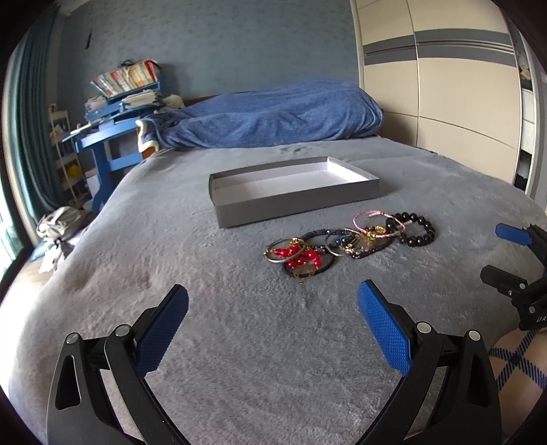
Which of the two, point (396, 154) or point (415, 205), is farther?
point (396, 154)

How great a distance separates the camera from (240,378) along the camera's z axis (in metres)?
0.116

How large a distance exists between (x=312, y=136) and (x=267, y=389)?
1.086 m

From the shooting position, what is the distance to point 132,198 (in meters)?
0.426

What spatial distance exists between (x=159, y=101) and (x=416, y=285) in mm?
1725

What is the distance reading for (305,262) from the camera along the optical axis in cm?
22.4

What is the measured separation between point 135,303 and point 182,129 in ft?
3.281

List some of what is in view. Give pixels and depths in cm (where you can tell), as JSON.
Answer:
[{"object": "box", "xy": [297, 200], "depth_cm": 30.5}, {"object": "bracelets", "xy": [345, 241]}, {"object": "red-bead bracelet", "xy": [303, 256]}, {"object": "grey bed", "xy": [171, 260], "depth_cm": 24.0}]

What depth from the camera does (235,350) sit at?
5.37 inches

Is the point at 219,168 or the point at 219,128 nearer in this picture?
the point at 219,168

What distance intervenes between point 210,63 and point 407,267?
1.948 meters

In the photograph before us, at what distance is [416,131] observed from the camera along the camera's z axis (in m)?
1.256

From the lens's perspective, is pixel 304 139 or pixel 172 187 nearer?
pixel 172 187

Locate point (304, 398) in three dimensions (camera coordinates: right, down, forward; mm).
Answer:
(19, 109, 99)

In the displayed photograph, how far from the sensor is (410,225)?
0.267 metres

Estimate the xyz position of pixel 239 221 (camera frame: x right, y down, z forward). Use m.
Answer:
(-0.048, -0.006, 0.295)

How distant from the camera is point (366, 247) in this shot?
228 mm

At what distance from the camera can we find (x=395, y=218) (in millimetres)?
270
